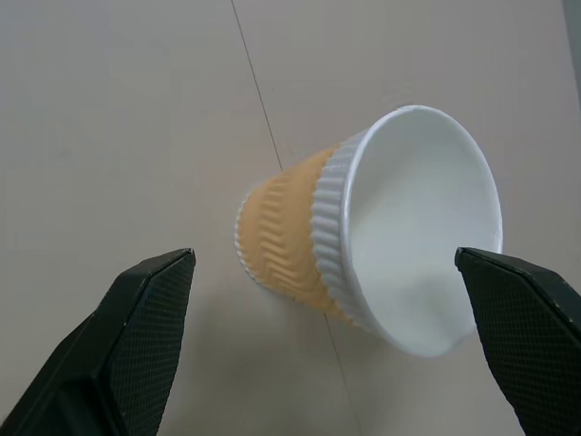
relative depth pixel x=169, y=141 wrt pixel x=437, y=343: 42 mm
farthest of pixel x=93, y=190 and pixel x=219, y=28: pixel x=219, y=28
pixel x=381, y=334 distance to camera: 108 mm
